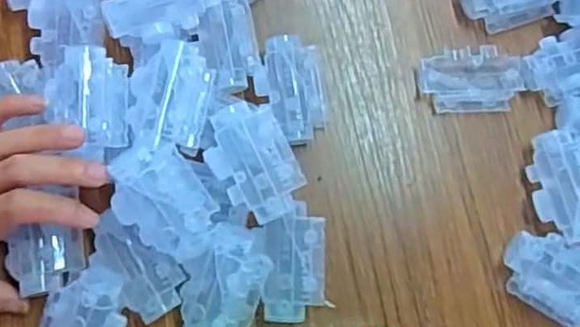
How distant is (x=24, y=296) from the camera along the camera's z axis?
0.38 m

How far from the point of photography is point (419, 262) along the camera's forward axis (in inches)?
16.56

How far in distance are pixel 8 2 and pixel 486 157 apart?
33.4cm

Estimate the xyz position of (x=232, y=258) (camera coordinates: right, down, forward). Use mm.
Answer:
(-33, 52, 372)

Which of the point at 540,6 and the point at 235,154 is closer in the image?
the point at 235,154

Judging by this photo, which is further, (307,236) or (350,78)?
(350,78)

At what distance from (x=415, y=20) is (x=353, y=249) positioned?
16.4 cm

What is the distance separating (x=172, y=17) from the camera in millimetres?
380

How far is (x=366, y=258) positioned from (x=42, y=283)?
19.6 cm

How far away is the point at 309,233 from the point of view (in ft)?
1.28

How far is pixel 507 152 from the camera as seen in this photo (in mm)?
436

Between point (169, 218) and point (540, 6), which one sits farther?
point (540, 6)

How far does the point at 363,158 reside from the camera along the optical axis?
0.43 metres

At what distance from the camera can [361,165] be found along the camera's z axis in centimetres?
42.5

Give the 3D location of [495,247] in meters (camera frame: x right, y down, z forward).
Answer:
(0.132, 0.052, 0.426)

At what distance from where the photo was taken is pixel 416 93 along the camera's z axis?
0.44 m

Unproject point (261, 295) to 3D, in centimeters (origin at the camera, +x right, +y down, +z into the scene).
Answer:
(-1.7, 7.6, 39.0)

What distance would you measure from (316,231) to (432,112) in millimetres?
119

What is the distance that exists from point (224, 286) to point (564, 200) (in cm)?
21.6

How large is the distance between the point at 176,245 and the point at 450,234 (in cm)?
17.8

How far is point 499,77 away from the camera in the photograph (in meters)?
0.43
